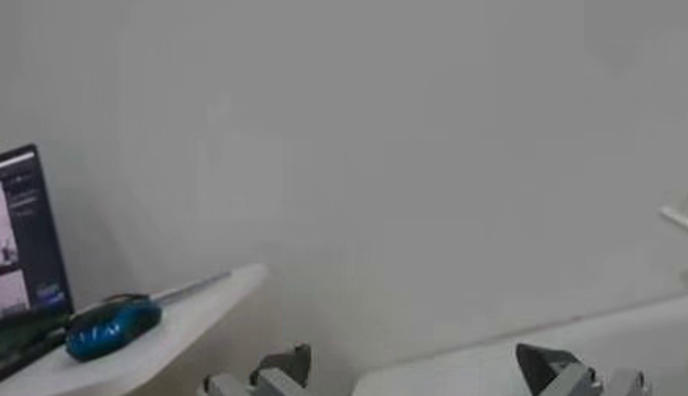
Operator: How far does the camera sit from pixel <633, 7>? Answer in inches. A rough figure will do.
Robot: 24
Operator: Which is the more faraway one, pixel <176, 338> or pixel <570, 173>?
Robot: pixel <570, 173>
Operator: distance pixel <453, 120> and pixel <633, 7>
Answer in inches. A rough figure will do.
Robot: 10
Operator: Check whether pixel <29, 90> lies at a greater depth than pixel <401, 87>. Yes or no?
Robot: yes
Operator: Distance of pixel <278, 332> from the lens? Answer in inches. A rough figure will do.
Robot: 31
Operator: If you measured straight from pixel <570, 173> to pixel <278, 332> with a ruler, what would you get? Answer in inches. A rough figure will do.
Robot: 19
